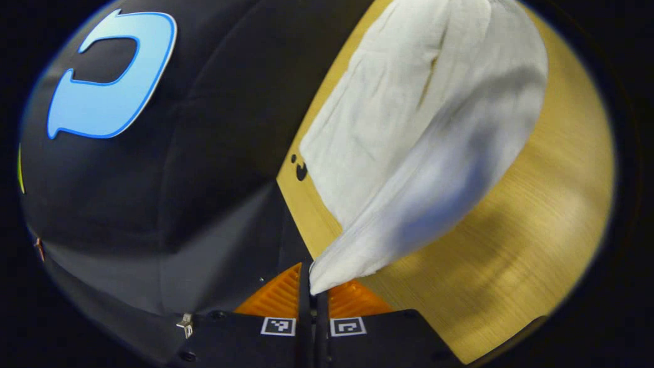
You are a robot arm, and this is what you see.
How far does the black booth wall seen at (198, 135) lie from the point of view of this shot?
Approximately 31.1 centimetres.
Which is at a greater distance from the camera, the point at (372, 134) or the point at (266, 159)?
The point at (266, 159).
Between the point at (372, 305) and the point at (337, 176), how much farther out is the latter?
Approximately 23.6 centimetres.
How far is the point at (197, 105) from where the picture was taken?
Approximately 27.7 centimetres.
